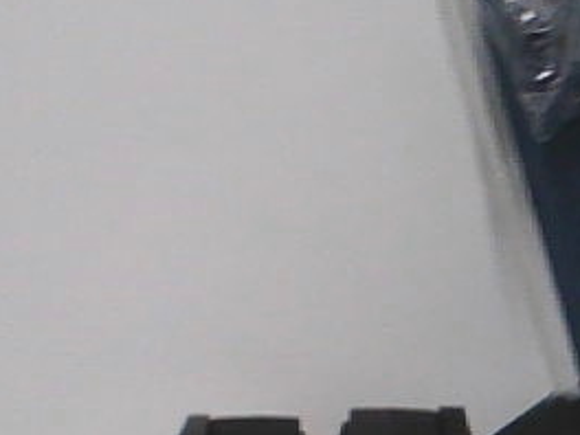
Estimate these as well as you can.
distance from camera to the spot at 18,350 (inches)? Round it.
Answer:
Estimated at 30 in.
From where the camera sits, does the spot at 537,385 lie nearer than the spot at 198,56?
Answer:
Nope.
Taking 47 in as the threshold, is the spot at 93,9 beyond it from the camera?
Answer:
Nope.
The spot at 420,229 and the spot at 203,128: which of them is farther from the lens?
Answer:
The spot at 420,229 is deeper.
